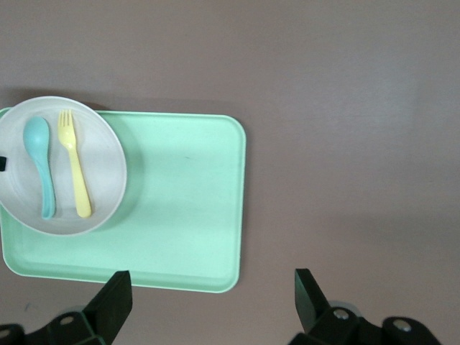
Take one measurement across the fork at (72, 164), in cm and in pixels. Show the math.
True size: about 15.7 cm
Endpoints: (62, 111), (83, 218)
Apparent size = sqrt((83 - 62)^2 + (218 - 111)^2) = 109 px
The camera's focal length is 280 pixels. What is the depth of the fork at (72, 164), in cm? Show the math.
Distance = focal length * true size / apparent size = 280 * 15.7 / 109 = 40.3 cm
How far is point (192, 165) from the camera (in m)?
0.400
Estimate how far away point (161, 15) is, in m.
0.373
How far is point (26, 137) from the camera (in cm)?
38.4
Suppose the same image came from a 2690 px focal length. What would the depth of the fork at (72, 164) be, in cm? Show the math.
Distance = focal length * true size / apparent size = 2690 * 15.7 / 109 = 387.5 cm
